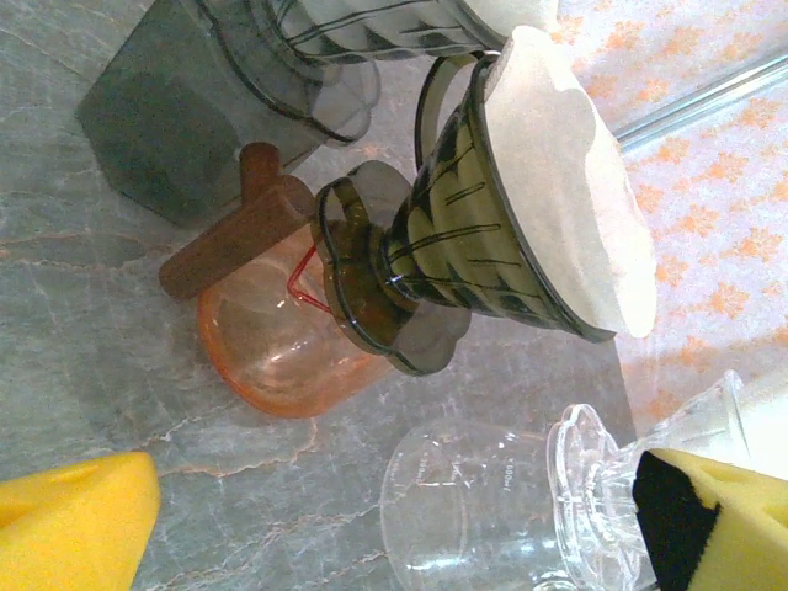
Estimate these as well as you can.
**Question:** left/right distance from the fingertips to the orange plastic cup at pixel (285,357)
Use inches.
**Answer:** 2.3 to the left

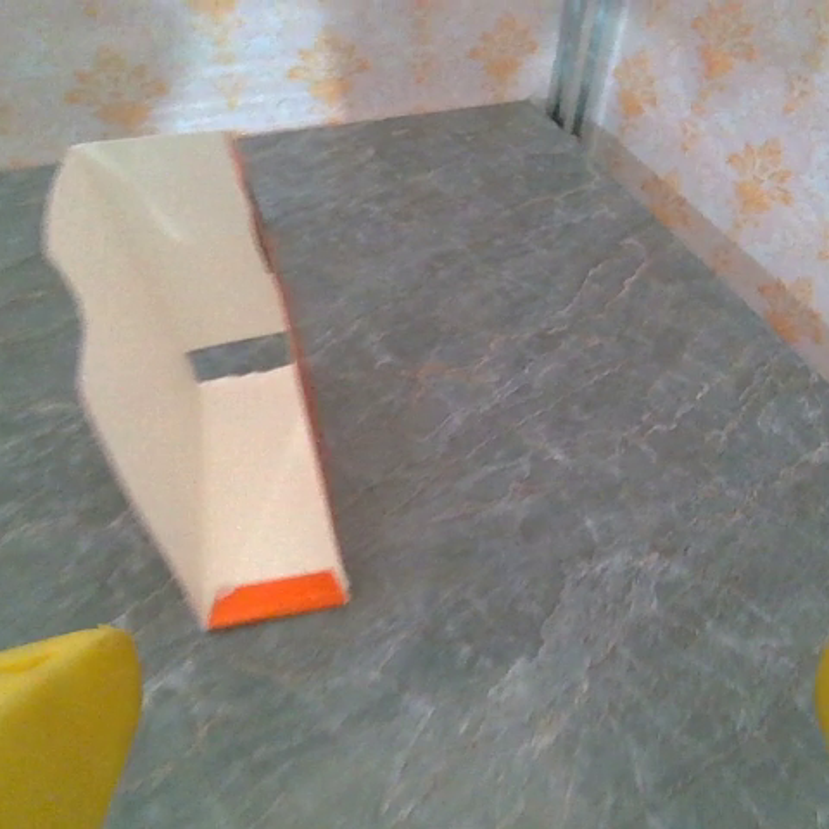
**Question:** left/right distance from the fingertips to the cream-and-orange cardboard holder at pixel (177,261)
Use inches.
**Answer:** 4.7 to the left

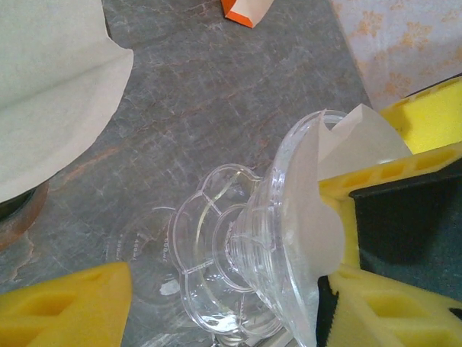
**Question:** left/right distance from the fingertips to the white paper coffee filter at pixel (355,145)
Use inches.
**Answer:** 2.3 to the right

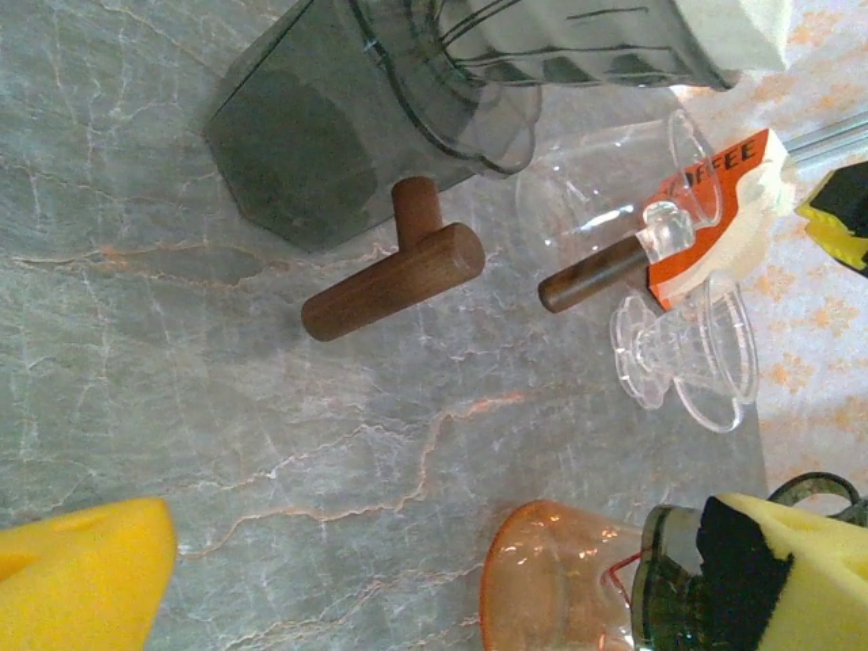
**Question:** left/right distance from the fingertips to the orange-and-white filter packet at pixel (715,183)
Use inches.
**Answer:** 7.5 to the right

